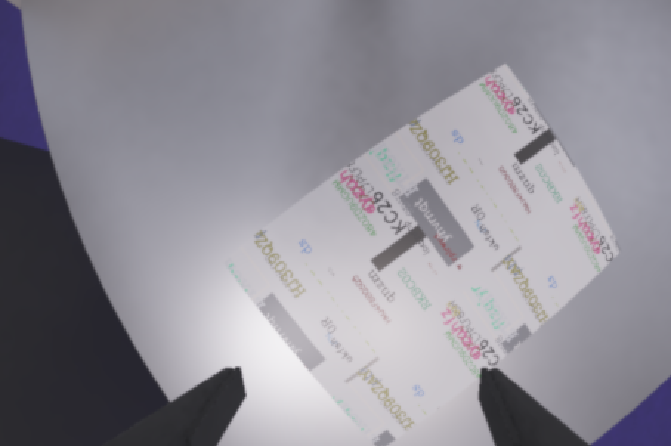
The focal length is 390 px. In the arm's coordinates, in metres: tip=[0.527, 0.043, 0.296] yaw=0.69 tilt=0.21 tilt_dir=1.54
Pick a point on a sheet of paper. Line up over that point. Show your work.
Sheet of paper: at (429, 256)
Spot straight below the gripper: (345, 289)
Error right in the picture ≈ 0.068 m
Error up in the picture ≈ 0.024 m
Picture right, in the arm's axes = (cos(yaw), sin(yaw)) = (cos(0.69), sin(0.69)) = (0.771, 0.637)
Picture up, in the arm's axes = (-sin(yaw), cos(yaw)) = (-0.637, 0.771)
Move = error right · picture right + error up · picture up = 0.068 · (0.771, 0.637) + 0.024 · (-0.637, 0.771) = (0.037, 0.062) m
New position = tip + move = (0.527, 0.043) + (0.037, 0.062) = (0.564, 0.105) m
Distance to move = √(0.037² + 0.062²) = 0.072 m
Lined up to begin with (within 0.02 m)? 0.072 ≥ 0.02, so no
